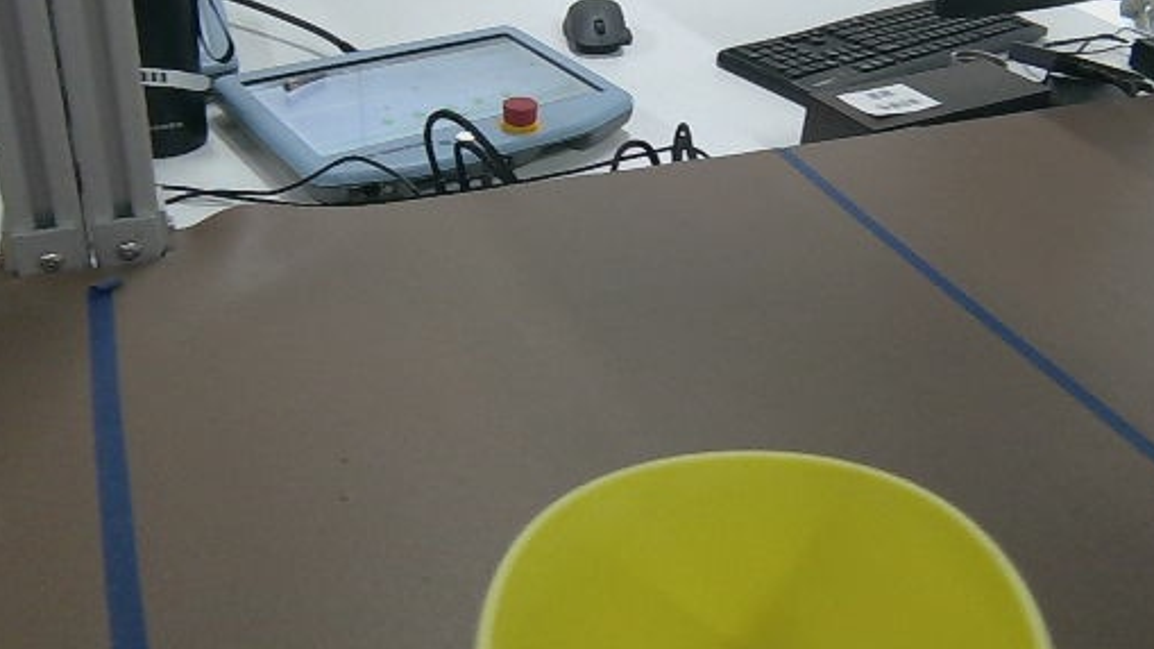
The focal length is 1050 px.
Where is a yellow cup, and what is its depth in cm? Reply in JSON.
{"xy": [753, 604], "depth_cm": 16.3}
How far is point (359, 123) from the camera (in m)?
0.807
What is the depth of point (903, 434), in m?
0.455
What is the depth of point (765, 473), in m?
0.162
